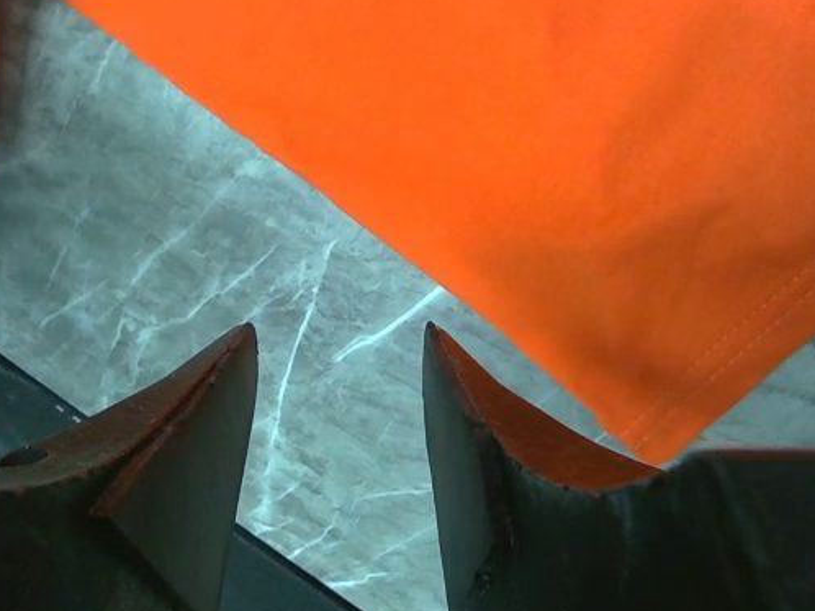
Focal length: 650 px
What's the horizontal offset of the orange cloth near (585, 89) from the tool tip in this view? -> Maybe 7.3 centimetres to the right.
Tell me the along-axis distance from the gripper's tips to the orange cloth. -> 8.4 centimetres ahead.
